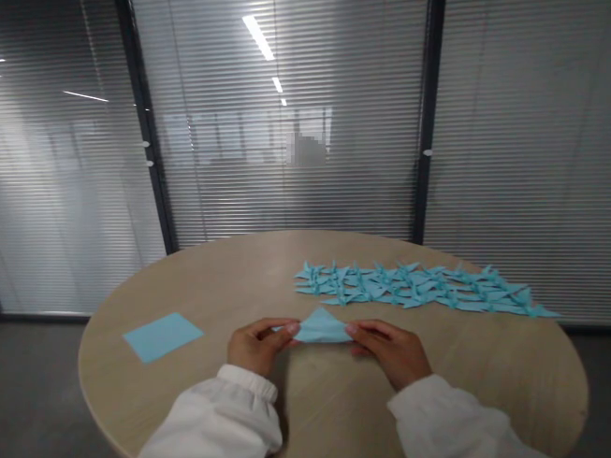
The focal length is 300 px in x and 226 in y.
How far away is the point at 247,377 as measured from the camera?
0.34 meters

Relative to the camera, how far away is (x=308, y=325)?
428mm

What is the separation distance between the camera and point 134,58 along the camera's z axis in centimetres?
99.3

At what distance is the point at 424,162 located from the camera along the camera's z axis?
121.7cm

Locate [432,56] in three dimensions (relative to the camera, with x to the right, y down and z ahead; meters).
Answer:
(0.443, -0.807, 1.022)

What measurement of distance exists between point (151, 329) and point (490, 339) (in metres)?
0.55

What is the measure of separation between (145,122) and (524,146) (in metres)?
1.50

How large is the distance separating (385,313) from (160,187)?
110.8 cm

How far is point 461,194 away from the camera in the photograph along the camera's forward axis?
1.28 meters

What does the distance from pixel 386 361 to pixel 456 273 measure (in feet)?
1.39

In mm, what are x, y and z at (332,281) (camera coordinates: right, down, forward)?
(55, 147, 687)

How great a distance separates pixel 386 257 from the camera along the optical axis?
0.81 meters

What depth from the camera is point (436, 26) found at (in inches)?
38.61

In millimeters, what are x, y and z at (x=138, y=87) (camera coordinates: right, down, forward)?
(-652, -735, 1020)

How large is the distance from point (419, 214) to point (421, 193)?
0.12m

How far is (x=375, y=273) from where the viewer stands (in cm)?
72.8

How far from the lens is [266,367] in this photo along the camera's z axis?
0.36 m
